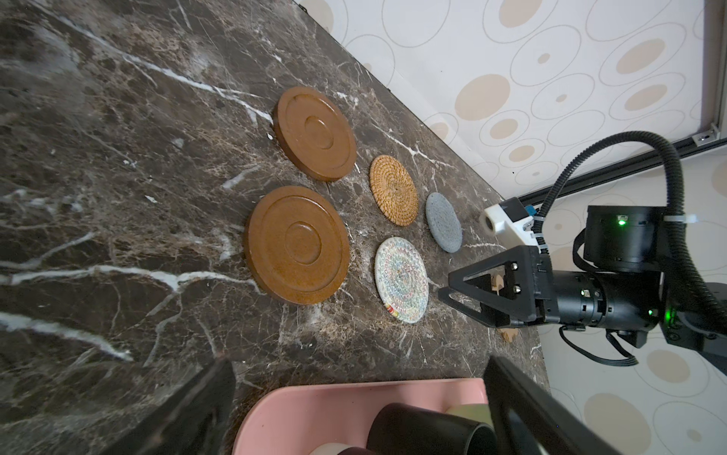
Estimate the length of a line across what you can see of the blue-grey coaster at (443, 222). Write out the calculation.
Physical size ≈ 10.9 cm
Edge pixels: (430, 193), (456, 252)
Size in the image = √((456 - 430)² + (252 - 193)²) = 64 px
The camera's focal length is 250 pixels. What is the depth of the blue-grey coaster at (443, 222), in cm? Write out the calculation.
Depth = focal length × physical size / size in the image = 250 × 10.9 / 64 = 42.6 cm
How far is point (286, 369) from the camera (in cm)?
21.3
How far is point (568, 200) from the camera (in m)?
0.74
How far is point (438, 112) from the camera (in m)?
0.56
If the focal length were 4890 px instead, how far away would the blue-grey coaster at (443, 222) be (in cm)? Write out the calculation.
Depth = focal length × physical size / size in the image = 4890 × 10.9 / 64 = 832.8 cm
